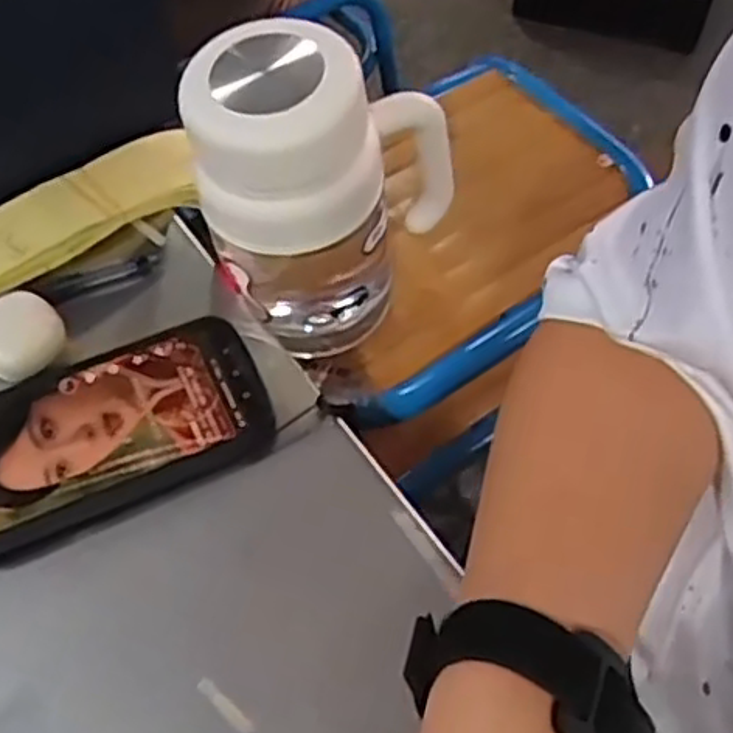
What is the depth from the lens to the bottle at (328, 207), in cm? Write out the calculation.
Opposite edges: (311, 20), (311, 358)
Actual size across the view: about 18.5 cm
Apparent size = 358 - 20 = 338 px
Focal length: about 890 px
Depth = focal length * actual size / apparent size = 890 * 18.5 / 338 = 48.7 cm
